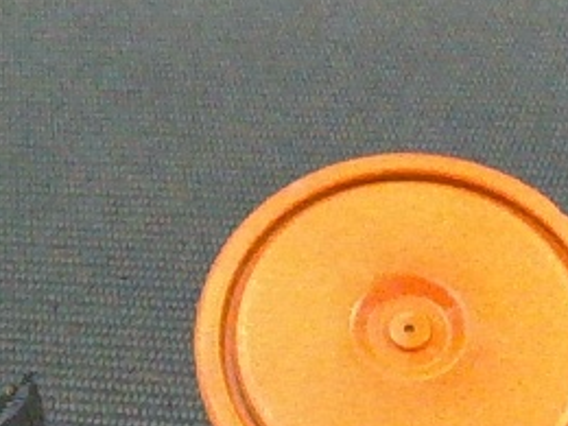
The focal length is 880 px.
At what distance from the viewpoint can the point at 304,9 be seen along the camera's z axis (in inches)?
9.77

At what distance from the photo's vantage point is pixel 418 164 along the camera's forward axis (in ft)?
0.329

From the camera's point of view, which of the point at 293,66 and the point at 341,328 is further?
the point at 293,66

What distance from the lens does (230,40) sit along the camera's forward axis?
0.242m

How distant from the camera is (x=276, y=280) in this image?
0.094 meters

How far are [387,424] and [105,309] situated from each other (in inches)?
4.64

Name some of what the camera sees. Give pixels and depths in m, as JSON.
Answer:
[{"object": "upright orange cap", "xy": [409, 400], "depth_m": 0.085}]

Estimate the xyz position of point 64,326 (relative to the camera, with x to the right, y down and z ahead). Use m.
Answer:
(-0.047, 0.025, 0.189)

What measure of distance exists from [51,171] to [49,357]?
0.053 metres

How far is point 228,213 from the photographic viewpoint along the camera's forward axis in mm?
205

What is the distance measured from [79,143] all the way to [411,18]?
96mm

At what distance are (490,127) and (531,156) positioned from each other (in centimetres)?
1.3

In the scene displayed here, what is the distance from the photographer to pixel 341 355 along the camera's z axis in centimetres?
8.8

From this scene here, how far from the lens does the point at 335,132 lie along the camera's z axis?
217 millimetres

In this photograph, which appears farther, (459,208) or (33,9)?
(33,9)

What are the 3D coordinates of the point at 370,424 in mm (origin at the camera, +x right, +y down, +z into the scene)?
(8, 20, 84)

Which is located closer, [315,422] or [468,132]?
[315,422]

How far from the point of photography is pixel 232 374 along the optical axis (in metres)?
0.090
